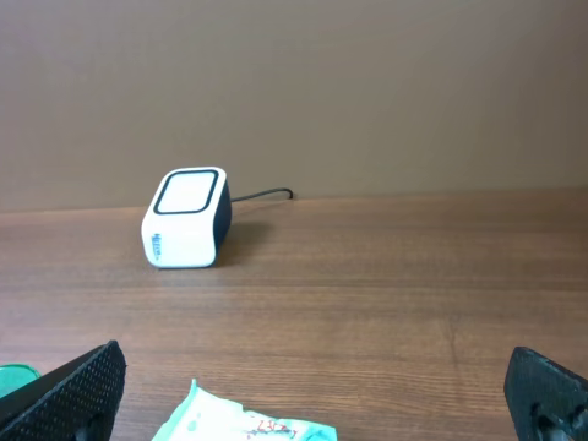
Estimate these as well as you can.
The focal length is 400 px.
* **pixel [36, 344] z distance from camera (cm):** 40.0
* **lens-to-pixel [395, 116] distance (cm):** 56.8
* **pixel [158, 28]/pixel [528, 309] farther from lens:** pixel [158, 28]
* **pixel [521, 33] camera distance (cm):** 49.5
